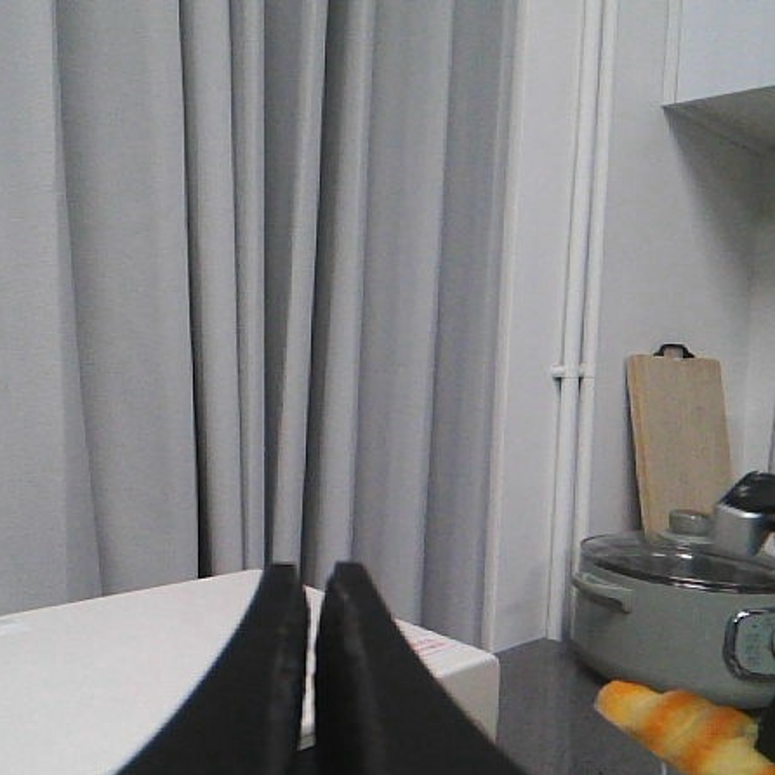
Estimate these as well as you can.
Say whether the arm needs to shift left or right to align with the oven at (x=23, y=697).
It's left for the oven at (x=23, y=697).
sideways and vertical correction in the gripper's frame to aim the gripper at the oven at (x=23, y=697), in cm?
Go 12.5 cm left and 19.0 cm down.
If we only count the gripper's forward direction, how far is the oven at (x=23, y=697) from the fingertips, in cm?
21.0 cm or so.
